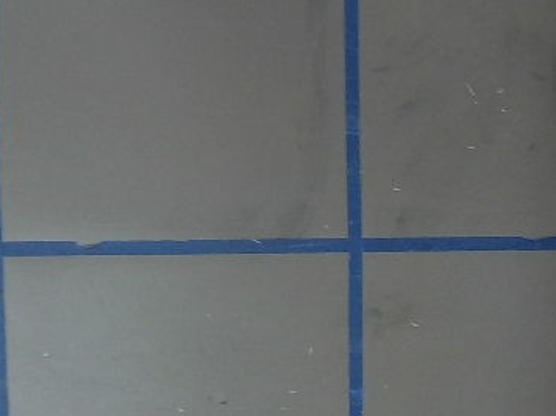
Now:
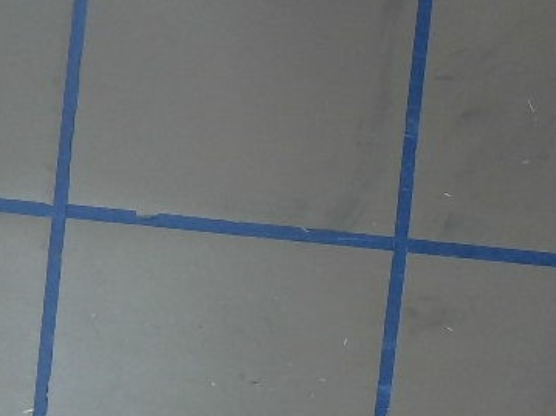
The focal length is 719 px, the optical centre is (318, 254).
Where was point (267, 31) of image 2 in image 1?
[191, 40]
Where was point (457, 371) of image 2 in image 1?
[426, 366]
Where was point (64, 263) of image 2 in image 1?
[8, 305]
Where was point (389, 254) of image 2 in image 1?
[345, 256]
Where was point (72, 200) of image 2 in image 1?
[6, 237]
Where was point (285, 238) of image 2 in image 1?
[237, 252]
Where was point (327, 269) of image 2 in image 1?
[283, 279]
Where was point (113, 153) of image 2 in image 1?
[45, 184]
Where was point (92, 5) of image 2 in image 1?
[2, 30]
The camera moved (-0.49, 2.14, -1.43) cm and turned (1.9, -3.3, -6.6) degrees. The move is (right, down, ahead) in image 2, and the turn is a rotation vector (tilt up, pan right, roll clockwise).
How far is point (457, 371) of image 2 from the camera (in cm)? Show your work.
Same point in image 1: (426, 366)
Lens distortion: small
With the camera's turn undone = (426, 366) rotated by (-1.9, 3.3, 6.6) degrees = (454, 406)
Disparity in y = 406 - 371 = 35 px
Pixels from centre = 406 - 254 = 152 px
Depth = (focal length * move down - pixels from centre * move ahead) / disparity = (719 * 2.14 - 152 * (-1.43)) / 35 = (1538.66 - (-217.36)) / 35 = 1756.02 / 35 = 50.2 cm
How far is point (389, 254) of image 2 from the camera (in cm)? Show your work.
Same point in image 1: (345, 256)
Lens distortion: small
With the camera's turn undone = (345, 256) rotated by (-1.9, 3.3, 6.6) degrees = (385, 285)
Disparity in y = 285 - 254 = 31 px
Pixels from centre = 285 - 254 = 31 px
Depth = (focal length * move down - pixels from centre * move ahead) / disparity = (719 * 2.14 - 31 * (-1.43)) / 31 = (1538.66 - (-44.33)) / 31 = 1582.99 / 31 = 51.1 cm
